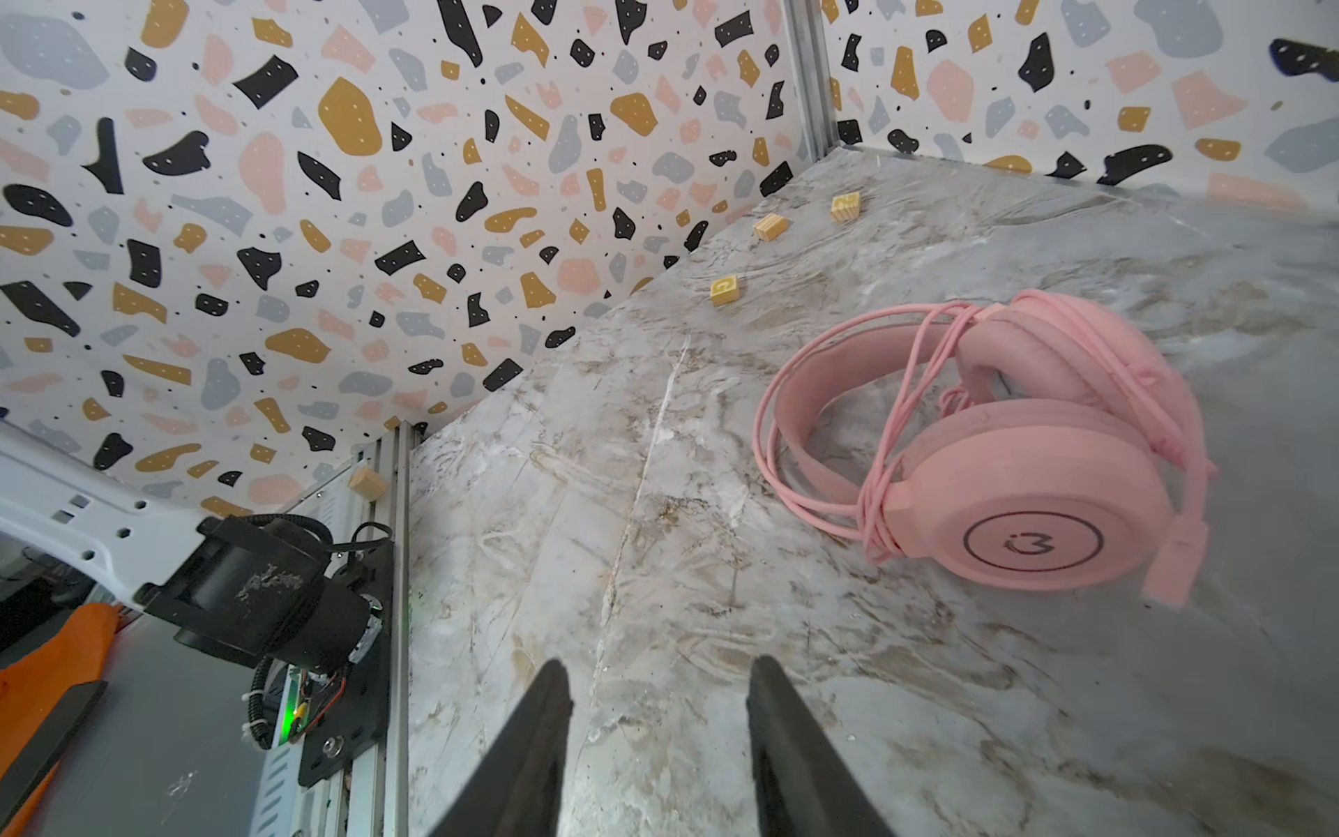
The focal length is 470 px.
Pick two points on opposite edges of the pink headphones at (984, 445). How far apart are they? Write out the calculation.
Actual size ≈ 13.9 cm
Opposite edges: (969, 578), (1000, 305)
Size in the image = sqrt((1000 - 969)^2 + (578 - 305)^2) = 275 px
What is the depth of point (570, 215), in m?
0.633
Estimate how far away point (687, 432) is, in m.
0.427
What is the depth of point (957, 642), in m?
0.248
